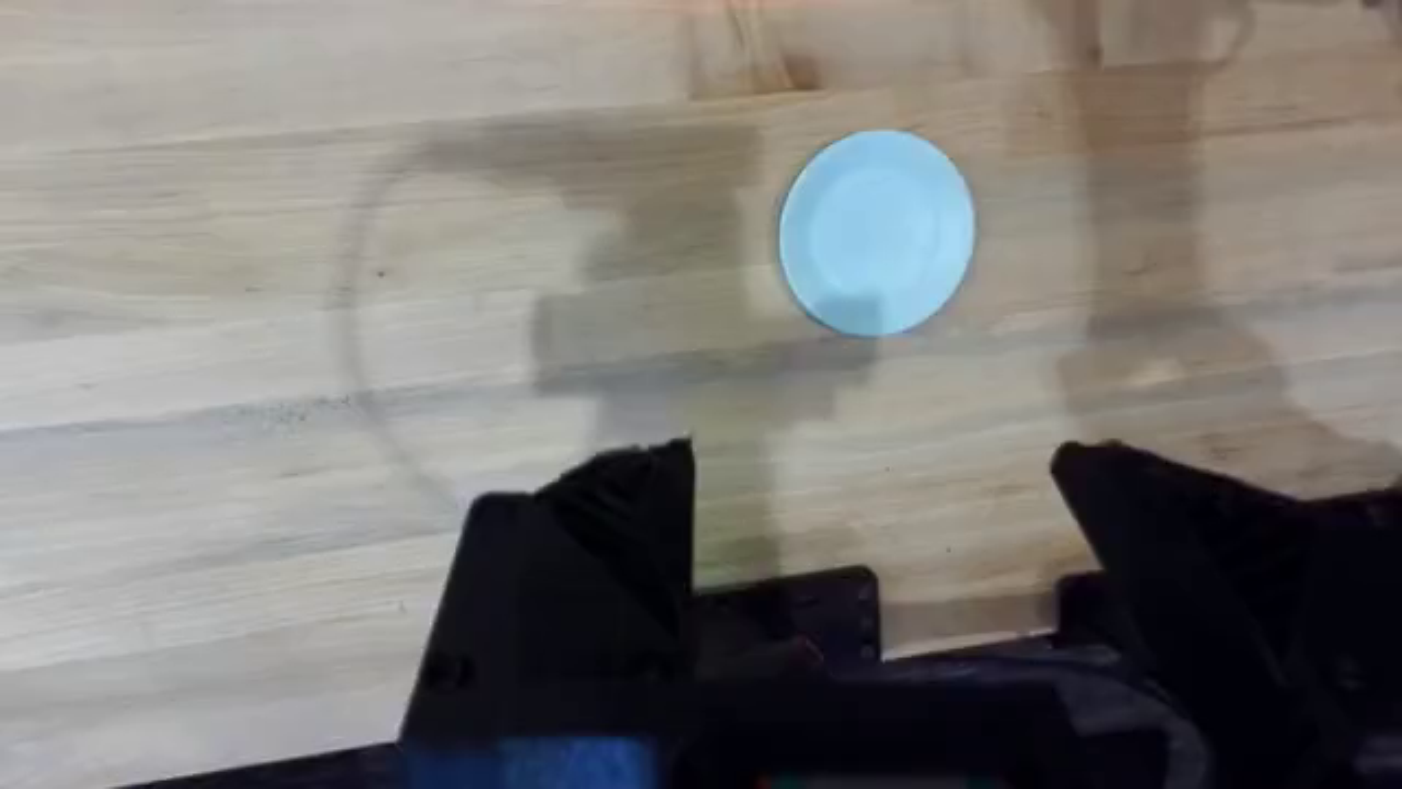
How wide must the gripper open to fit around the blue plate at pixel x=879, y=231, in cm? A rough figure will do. My estimate is 11cm.
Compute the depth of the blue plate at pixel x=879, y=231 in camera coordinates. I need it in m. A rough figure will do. Somewhere near 0.46m.
